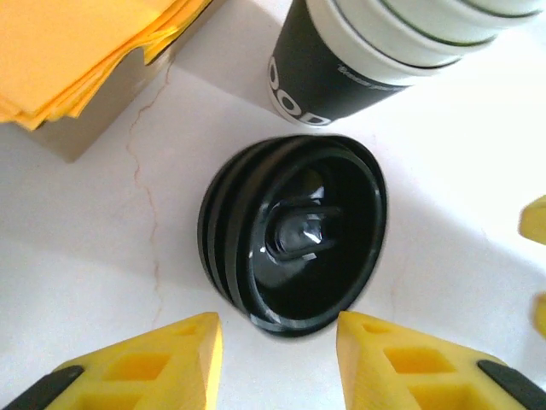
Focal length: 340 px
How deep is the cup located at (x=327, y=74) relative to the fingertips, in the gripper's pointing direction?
103 mm ahead.
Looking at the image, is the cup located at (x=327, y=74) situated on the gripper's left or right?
For the cup located at (x=327, y=74), it's right.
